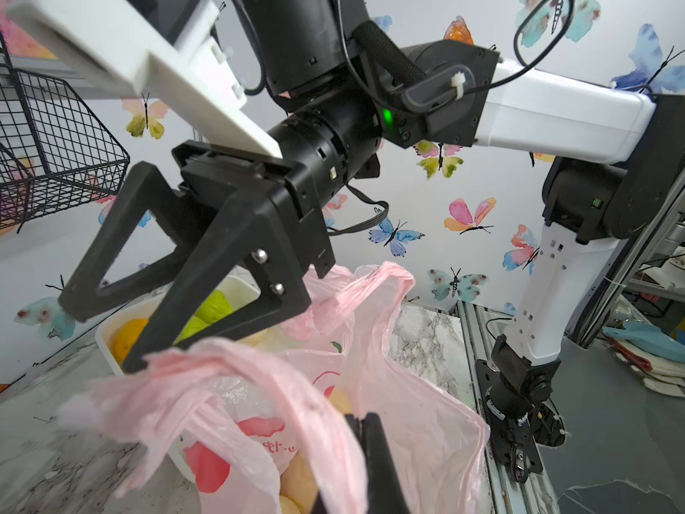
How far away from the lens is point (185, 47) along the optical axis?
101 mm

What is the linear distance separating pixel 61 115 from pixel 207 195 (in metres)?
0.492

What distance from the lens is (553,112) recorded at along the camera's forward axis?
210 mm

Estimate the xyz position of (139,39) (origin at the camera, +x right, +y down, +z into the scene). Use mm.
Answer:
(-57, -57, 84)

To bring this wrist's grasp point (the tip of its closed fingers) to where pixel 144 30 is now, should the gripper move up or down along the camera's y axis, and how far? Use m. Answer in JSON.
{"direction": "up", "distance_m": 0.112}

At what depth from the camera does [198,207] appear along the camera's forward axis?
162 millimetres

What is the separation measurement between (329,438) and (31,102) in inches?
22.65

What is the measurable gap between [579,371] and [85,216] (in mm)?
1042

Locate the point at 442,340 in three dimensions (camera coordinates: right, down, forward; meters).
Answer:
(0.230, 0.181, 0.650)

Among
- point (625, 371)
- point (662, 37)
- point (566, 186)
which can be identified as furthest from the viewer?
point (625, 371)

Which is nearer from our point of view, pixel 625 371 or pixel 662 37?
pixel 662 37

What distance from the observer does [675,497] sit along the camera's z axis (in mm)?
425

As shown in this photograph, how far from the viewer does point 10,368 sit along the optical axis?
457mm

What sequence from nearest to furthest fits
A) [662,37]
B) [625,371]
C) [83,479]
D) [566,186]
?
[566,186], [83,479], [662,37], [625,371]

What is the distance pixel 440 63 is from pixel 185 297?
0.591 ft

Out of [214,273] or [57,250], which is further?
[57,250]

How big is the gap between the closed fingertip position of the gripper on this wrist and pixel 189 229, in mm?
129

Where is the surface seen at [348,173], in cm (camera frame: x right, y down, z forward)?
(0.4, -4.7, 17.5)

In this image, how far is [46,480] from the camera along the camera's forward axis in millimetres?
352

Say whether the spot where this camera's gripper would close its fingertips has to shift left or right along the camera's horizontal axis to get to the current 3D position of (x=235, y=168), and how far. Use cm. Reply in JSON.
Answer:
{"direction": "left", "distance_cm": 5.1}

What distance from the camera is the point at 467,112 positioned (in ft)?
0.609

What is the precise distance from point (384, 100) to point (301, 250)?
0.108 meters

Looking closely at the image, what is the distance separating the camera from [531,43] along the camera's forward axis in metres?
0.531

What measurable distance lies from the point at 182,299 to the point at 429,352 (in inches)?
23.49

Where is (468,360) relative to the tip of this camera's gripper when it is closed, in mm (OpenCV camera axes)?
(270, 159, 516)

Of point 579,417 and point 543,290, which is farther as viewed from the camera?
point 579,417

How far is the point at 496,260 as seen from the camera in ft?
2.367
